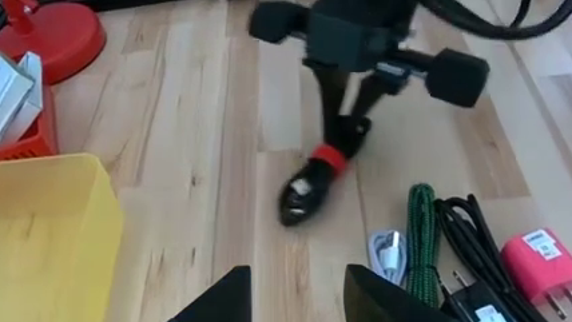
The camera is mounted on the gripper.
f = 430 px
end effector to the black adapter at column 475, row 305 axial	13.7 cm
the pink charger lateral side relative to the gripper	Right
the black adapter at column 475, row 305 in-plane fingertip correction	12.3 cm to the right and 9.3 cm down
the pink charger forward offset from fingertips along the gripper's axis	14.8 cm
